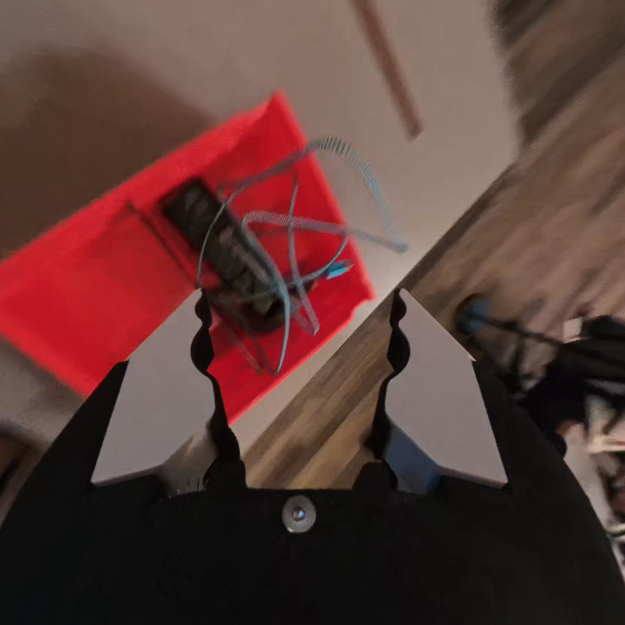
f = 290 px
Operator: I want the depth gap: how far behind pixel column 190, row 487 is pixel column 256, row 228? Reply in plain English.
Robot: Around 10.9 inches, I think.
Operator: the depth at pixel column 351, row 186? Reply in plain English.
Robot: Approximately 15.3 inches.
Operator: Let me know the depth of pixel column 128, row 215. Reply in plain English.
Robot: The depth is 10.8 inches.
